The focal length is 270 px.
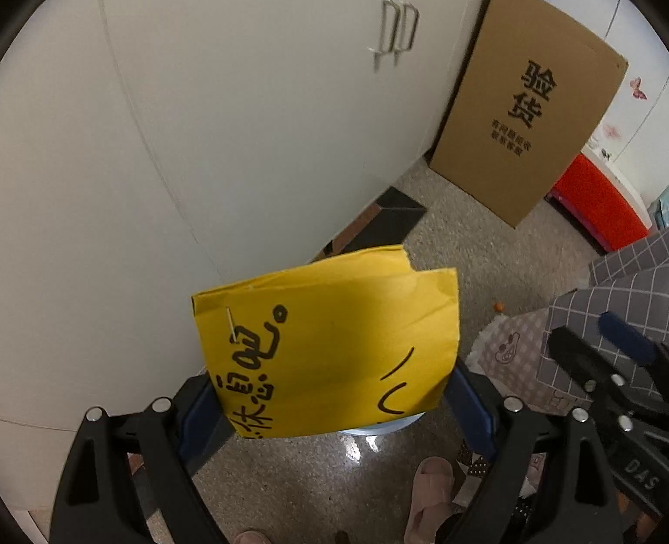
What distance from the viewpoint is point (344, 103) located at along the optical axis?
0.337 m

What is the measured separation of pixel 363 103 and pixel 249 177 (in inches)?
9.21

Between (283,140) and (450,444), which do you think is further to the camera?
(450,444)

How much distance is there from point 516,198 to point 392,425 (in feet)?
2.878

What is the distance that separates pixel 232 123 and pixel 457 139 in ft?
2.767

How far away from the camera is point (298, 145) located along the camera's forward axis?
12.99 inches

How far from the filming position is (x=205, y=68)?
0.152 m

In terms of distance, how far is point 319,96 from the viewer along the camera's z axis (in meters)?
0.288

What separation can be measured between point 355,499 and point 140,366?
53.8 centimetres

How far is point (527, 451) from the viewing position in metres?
0.044

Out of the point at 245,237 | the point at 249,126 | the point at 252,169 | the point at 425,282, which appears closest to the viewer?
the point at 425,282

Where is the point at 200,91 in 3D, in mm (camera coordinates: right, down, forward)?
(-112, -152, 166)

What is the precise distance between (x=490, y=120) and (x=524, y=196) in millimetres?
297

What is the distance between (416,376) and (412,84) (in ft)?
1.936

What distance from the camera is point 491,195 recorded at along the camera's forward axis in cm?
84.7

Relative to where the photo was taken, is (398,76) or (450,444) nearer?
(398,76)

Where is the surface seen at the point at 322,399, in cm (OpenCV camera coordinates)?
(-0.4, 4.5, 8.8)

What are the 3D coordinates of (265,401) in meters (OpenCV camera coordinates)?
(-0.025, 0.046, 0.086)

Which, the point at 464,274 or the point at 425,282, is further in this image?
the point at 464,274

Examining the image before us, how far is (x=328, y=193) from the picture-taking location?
1.631ft

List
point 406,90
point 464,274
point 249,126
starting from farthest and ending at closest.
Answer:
point 464,274 > point 406,90 > point 249,126

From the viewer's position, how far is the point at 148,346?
0.304 m

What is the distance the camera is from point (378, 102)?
406mm
